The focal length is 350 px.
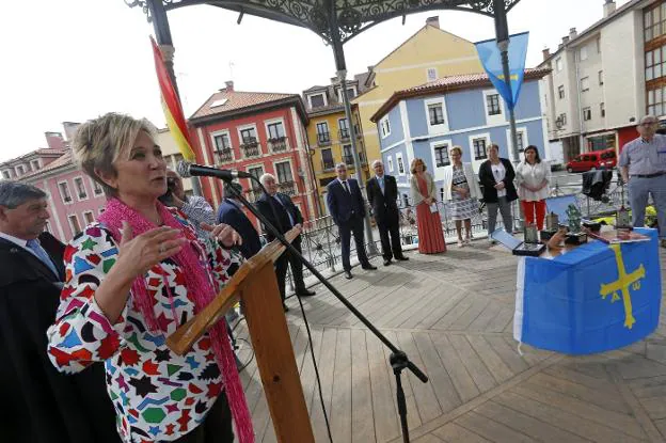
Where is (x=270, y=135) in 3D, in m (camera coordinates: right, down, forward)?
(-4.91, -6.79, 27.38)

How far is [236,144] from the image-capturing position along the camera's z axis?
27.1m

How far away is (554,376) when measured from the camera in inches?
94.7

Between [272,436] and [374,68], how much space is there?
2964cm

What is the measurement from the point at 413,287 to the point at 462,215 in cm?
206

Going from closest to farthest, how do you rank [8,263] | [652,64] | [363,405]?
[8,263], [363,405], [652,64]

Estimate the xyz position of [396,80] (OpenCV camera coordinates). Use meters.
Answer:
(5.11, -11.33, 28.02)

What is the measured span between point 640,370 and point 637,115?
31800mm

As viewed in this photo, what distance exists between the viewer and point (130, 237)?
1020mm

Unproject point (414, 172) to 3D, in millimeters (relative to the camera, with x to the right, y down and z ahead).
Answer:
(1336, -803, 5699)

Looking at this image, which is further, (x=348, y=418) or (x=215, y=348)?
(x=348, y=418)

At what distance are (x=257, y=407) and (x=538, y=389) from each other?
1.99 metres

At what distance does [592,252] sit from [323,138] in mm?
32690

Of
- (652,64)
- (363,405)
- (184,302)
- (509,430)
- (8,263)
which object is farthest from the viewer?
(652,64)

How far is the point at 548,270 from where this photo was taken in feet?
7.94

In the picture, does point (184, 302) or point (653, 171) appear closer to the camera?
point (184, 302)

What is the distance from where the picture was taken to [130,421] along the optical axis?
1148 mm

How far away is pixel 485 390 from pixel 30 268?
8.85ft

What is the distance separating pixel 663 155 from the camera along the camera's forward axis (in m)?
4.37

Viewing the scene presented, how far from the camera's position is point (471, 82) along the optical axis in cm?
2156

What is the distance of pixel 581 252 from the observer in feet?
8.04

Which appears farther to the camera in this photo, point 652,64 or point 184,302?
point 652,64

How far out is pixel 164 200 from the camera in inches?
99.3
